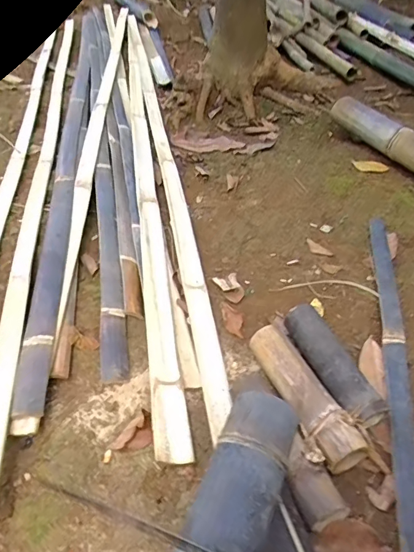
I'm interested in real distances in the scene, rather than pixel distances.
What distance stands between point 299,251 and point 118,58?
1.382 meters

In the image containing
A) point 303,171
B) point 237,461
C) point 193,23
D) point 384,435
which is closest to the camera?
point 237,461

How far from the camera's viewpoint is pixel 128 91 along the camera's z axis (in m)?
1.680

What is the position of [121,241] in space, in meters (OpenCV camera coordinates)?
(-0.195, -0.079, 1.003)

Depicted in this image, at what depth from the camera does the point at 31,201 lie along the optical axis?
3.715 feet

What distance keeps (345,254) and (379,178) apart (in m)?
0.332

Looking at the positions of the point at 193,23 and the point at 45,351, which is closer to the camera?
the point at 45,351

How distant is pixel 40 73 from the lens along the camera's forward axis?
1871 millimetres

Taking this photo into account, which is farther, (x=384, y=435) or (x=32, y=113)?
(x=32, y=113)

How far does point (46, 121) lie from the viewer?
4.971 ft

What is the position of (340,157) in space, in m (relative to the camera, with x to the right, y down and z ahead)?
(0.403, -0.359, 1.328)

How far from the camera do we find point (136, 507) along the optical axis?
1.964 feet

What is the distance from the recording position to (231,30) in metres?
1.541

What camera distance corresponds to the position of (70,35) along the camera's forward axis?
2130mm

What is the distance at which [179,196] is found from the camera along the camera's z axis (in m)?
1.192

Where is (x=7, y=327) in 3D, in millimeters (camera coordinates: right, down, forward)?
(-356, 92, 785)

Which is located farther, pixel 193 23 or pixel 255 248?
pixel 193 23

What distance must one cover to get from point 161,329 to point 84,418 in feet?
0.686

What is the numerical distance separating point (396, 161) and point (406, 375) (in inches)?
27.62

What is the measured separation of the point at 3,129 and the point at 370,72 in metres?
1.460

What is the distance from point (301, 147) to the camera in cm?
143.8

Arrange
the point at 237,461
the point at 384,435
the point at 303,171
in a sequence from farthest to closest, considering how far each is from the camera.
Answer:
the point at 303,171 → the point at 384,435 → the point at 237,461

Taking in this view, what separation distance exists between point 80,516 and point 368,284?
0.676 metres
